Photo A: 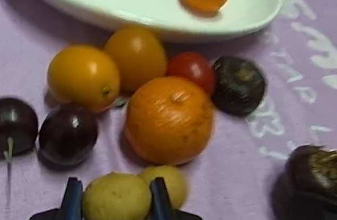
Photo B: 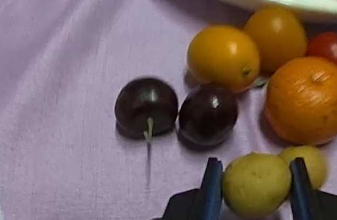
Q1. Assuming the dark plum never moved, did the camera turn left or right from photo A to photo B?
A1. left

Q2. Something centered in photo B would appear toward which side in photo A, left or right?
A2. left

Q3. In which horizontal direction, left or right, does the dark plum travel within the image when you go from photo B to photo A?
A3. left

